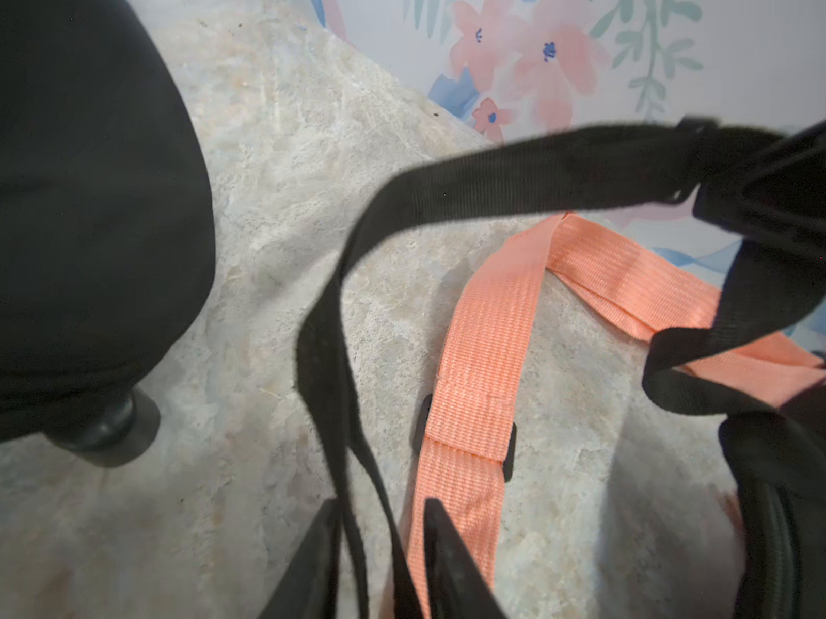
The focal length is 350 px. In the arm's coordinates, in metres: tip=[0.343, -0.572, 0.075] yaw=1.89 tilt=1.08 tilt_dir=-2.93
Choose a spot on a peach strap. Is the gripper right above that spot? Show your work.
Peach strap: at (478, 344)
Going straight down, the gripper lands at: (355, 530)
Gap right in the picture: about 0.054 m
Gap up in the picture: about 0.075 m
Picture right, in the arm's axes = (cos(yaw), sin(yaw)) = (cos(1.89), sin(1.89)) = (-0.314, 0.949)
Picture up, in the arm's axes = (-sin(yaw), cos(yaw)) = (-0.949, -0.314)
Move = gap right * picture right + gap up * picture up = 0.054 * (-0.314, 0.949) + 0.075 * (-0.949, -0.314) = (-0.088, 0.028) m
Target = tip + move = (0.343, -0.572) + (-0.088, 0.028) = (0.255, -0.544) m
Length of the move = sqrt((-0.088)^2 + 0.028^2) = 0.092 m
Lined up (within 0.02 m)? 0.092 >= 0.02, so no
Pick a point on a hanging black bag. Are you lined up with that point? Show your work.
Hanging black bag: at (28, 214)
Going straight down, the gripper lands at: (355, 530)
Gap right in the picture: about -0.131 m
Gap up in the picture: about 0.086 m
Picture right, in the arm's axes = (cos(yaw), sin(yaw)) = (cos(1.89), sin(1.89)) = (-0.314, 0.949)
Picture up, in the arm's axes = (-sin(yaw), cos(yaw)) = (-0.949, -0.314)
Move = gap right * picture right + gap up * picture up = -0.131 * (-0.314, 0.949) + 0.086 * (-0.949, -0.314) = (-0.040, -0.151) m
Target = tip + move = (0.343, -0.572) + (-0.040, -0.151) = (0.303, -0.723) m
Length of the move = sqrt((-0.040)^2 + (-0.151)^2) = 0.156 m
Lined up (within 0.02 m)? 0.156 >= 0.02, so no
